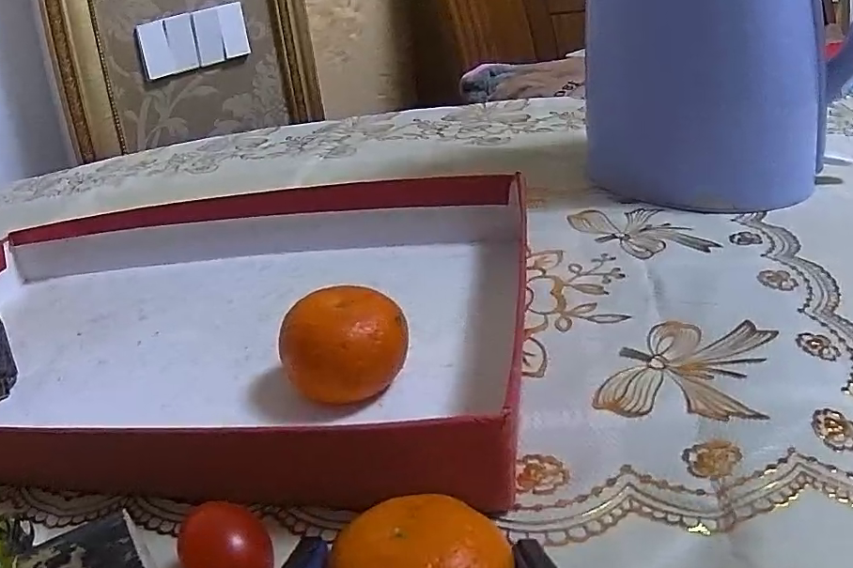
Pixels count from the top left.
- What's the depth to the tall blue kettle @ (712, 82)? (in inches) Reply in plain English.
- The estimated depth of the tall blue kettle @ (712, 82) from the camera is 12.8 inches.
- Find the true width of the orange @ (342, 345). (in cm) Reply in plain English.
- Width-wise, the orange @ (342, 345) comes in at 4.4 centimeters.
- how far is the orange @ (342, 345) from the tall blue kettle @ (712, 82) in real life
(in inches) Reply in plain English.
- The distance separating the tall blue kettle @ (712, 82) and the orange @ (342, 345) is roughly 10.0 inches.
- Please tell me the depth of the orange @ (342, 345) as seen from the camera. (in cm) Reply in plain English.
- The orange @ (342, 345) has a depth from the camera of 22.4 centimeters.
